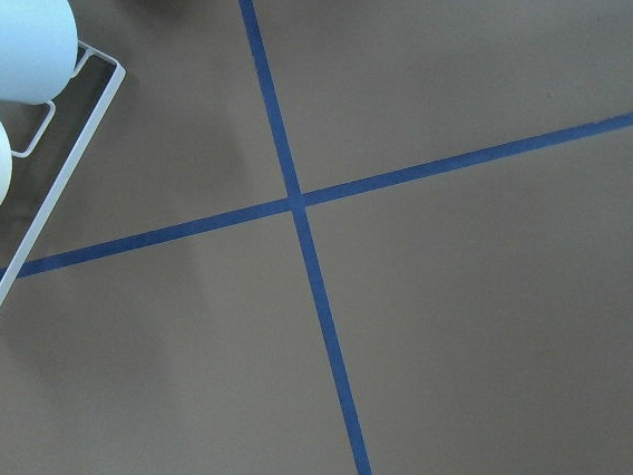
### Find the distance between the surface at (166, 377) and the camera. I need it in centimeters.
38.1 centimeters

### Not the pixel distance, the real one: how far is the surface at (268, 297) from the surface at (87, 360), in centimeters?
14.0 centimeters

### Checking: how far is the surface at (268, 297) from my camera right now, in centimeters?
38.7 centimeters

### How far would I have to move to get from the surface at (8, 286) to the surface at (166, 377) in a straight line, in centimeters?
13.3 centimeters

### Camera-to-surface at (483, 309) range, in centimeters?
39.0 centimeters

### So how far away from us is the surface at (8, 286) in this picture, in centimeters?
37.8 centimeters

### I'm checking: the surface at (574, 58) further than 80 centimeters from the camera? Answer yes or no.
No

